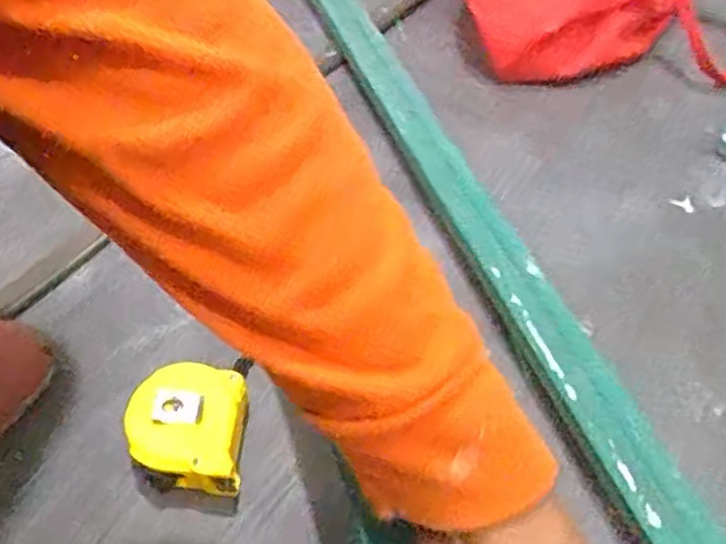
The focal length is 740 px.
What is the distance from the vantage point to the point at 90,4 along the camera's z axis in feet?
0.658

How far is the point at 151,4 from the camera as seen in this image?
8.00 inches

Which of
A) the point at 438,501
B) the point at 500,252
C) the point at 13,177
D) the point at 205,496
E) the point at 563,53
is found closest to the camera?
the point at 438,501

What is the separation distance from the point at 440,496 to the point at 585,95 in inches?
21.98

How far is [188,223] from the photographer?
22.7 centimetres

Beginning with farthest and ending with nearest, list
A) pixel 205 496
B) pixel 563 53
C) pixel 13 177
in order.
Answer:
pixel 563 53
pixel 13 177
pixel 205 496

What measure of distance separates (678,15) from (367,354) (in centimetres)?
63.8

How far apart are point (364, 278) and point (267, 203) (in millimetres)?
41

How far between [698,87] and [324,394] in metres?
0.618

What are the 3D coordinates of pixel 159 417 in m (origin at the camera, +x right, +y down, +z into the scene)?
(-0.133, 0.096, 0.474)

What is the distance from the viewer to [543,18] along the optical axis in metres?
0.791

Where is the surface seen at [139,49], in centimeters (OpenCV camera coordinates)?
(-6.3, -6.3, 20.4)

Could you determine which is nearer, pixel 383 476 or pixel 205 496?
pixel 383 476

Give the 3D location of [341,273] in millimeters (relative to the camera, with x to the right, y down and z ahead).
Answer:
(-7, 0, 236)

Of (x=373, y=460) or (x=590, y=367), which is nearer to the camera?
(x=373, y=460)

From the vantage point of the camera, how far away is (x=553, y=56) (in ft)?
2.328

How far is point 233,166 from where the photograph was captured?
0.724 ft

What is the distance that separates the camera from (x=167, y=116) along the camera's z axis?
21.4cm

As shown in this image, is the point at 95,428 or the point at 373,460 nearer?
the point at 373,460

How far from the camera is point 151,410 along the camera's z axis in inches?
18.67

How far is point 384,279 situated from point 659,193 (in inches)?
18.29

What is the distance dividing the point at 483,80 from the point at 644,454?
428 millimetres

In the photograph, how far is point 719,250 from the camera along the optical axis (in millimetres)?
588
